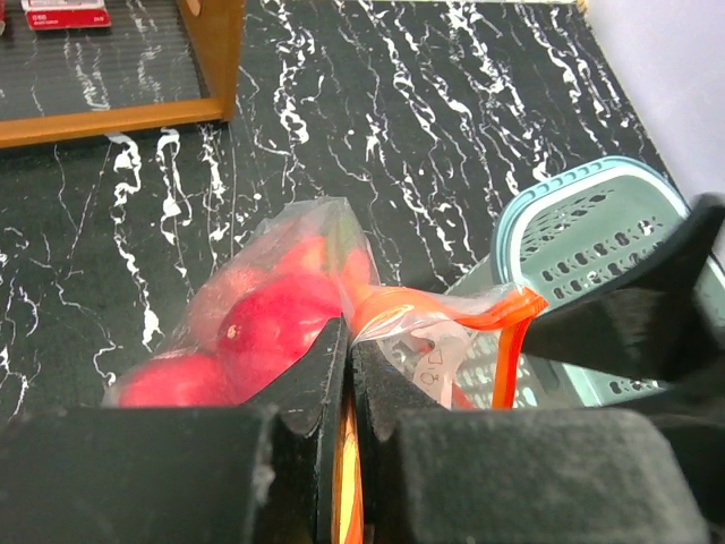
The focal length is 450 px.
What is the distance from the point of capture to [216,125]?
44.5cm

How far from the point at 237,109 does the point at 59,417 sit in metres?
0.473

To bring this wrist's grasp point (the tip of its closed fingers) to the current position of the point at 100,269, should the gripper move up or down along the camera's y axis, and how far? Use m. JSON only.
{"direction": "up", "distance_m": 0.024}

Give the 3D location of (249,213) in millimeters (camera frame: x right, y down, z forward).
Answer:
(-100, -59, 424)

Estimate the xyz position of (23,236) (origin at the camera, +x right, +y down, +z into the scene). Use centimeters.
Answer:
(-27.0, -3.2, 35.7)

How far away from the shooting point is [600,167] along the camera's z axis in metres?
0.332

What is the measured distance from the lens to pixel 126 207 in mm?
390

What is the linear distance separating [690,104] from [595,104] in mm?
144

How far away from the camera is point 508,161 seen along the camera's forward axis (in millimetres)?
551

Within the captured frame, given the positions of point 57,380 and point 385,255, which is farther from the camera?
point 385,255

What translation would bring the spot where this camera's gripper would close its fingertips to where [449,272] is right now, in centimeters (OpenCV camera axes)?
(10.2, -2.2, 32.0)

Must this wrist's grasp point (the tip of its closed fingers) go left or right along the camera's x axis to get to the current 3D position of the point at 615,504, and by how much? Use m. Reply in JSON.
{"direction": "right", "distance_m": 0.019}

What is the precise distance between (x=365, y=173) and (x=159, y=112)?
209 millimetres

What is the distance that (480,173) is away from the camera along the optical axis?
530 millimetres

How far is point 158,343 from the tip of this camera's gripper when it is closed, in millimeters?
267

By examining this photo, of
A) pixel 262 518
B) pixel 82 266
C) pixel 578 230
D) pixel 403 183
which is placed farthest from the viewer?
pixel 403 183

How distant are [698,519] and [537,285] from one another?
0.488 m

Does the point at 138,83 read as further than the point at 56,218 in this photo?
Yes

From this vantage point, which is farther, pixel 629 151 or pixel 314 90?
pixel 629 151

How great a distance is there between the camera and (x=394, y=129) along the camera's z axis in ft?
1.682

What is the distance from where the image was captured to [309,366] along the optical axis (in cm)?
10.4

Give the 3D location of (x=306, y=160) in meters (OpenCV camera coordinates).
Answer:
(-0.050, -0.120, 0.463)

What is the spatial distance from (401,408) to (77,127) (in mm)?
413

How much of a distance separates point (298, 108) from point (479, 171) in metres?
0.224

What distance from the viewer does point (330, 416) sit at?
78mm

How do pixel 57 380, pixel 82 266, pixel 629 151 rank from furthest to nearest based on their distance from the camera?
pixel 629 151 → pixel 82 266 → pixel 57 380

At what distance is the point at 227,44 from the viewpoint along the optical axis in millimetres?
351
